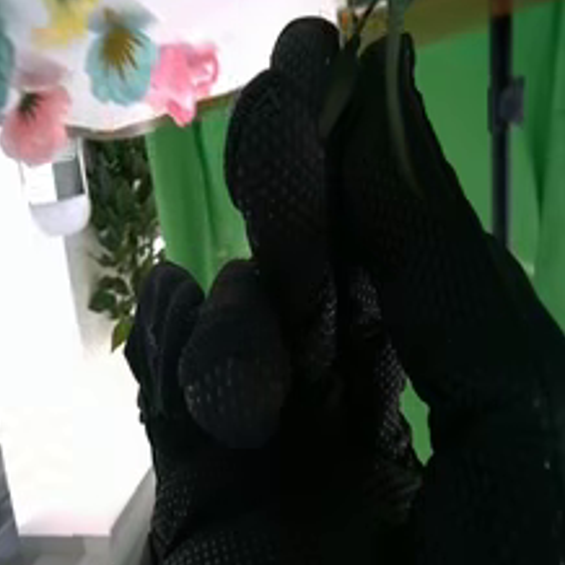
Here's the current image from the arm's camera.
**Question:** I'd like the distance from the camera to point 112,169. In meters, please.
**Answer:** 2.58 m

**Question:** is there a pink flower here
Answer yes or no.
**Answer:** yes

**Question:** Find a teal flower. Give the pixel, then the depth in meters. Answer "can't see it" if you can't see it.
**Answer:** 120,55, 0.18 m

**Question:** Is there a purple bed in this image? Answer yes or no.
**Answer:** no

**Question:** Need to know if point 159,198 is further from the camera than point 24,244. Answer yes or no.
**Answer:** no

